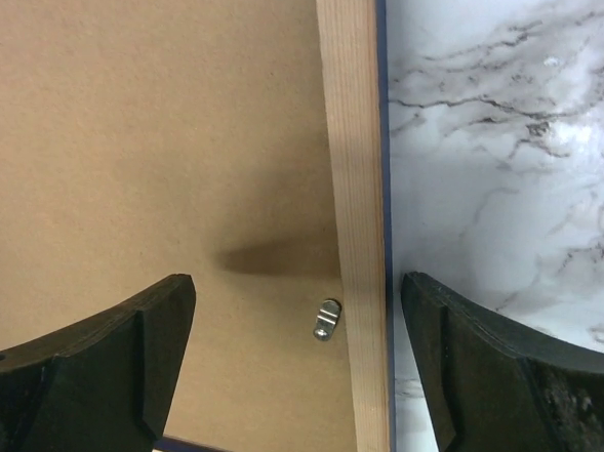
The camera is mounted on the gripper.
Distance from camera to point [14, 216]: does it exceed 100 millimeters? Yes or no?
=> Yes.
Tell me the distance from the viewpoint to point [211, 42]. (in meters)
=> 0.130 meters.
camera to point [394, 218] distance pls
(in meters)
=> 0.141 meters.
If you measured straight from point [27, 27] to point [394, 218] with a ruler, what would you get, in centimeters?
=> 15.2 centimeters.
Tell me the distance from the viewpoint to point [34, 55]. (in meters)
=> 0.155 meters.
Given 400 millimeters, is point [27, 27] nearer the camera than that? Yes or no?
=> Yes.
